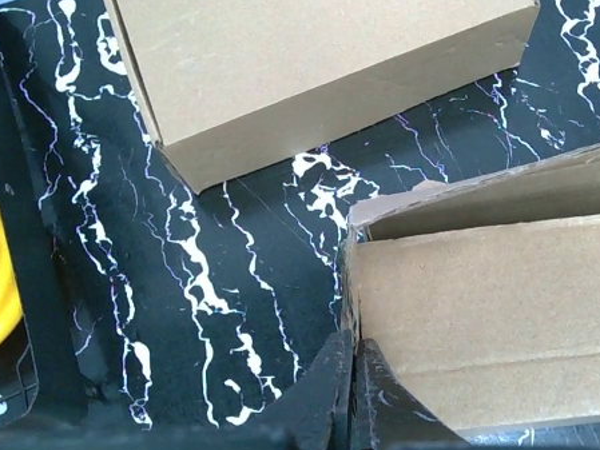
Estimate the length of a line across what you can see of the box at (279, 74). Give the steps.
Real size ≈ 24.9 cm
Endpoints: (128, 74), (489, 74)
Apparent size = 489 - 128 = 361 px
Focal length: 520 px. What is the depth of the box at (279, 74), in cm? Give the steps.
Depth = focal length × real size / apparent size = 520 × 24.9 / 361 = 35.9 cm
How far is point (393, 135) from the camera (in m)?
0.378
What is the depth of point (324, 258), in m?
0.354
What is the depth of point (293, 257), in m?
0.355
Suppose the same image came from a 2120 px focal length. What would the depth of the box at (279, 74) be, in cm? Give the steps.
Depth = focal length × real size / apparent size = 2120 × 24.9 / 361 = 146.2 cm
